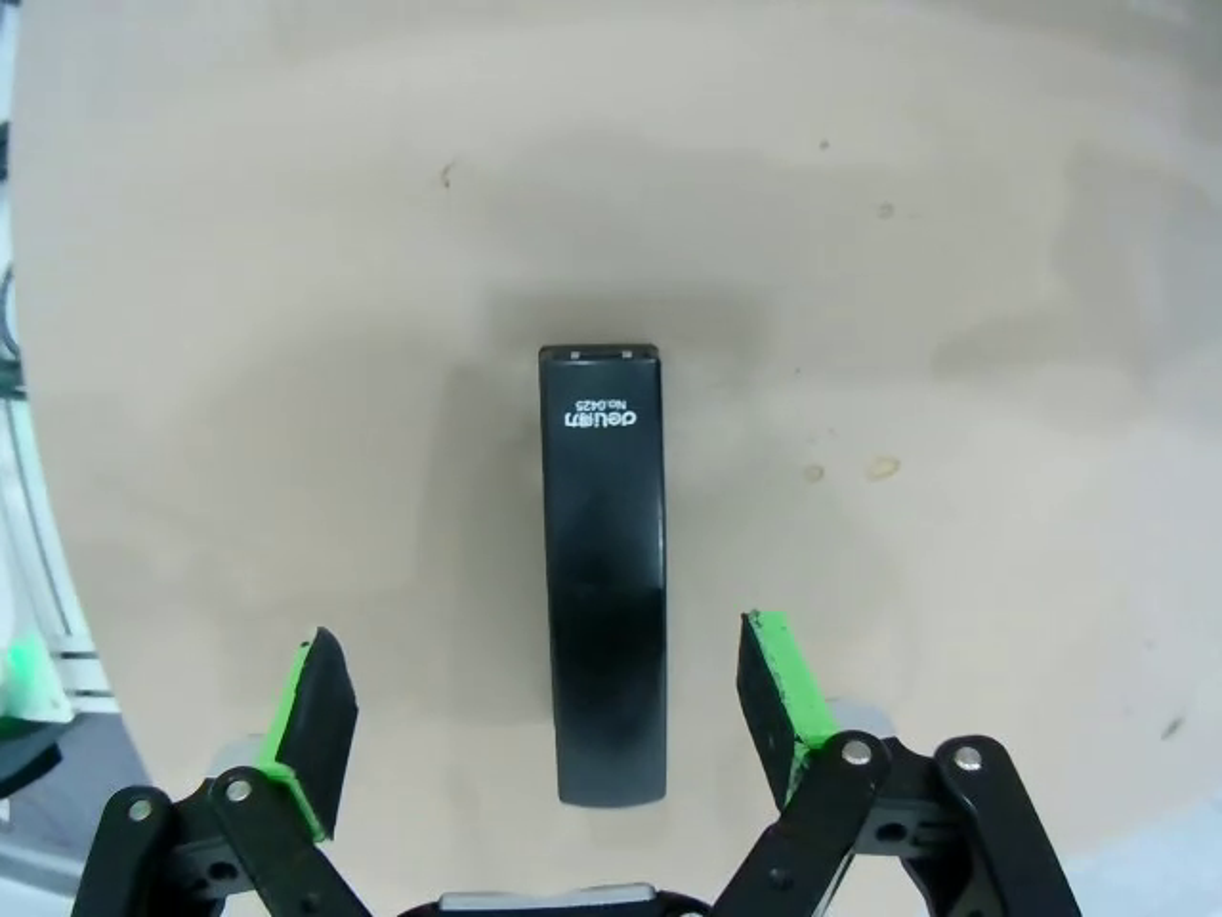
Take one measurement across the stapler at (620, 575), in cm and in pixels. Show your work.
Physical size ≈ 2.8 cm
Opposite edges: (547, 578), (665, 574)
Size in the image = √((665 - 547)² + (578 - 574)²) = 118 px
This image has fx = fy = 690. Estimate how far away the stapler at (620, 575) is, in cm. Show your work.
Depth = focal length · physical size / size in the image = 690 · 2.8 / 118 = 16.4 cm
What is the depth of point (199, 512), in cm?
19.3
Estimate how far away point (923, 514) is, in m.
0.203
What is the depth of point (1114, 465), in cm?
20.3
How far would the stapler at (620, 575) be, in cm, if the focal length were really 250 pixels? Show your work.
Depth = focal length · physical size / size in the image = 250 · 2.8 / 118 = 5.9 cm
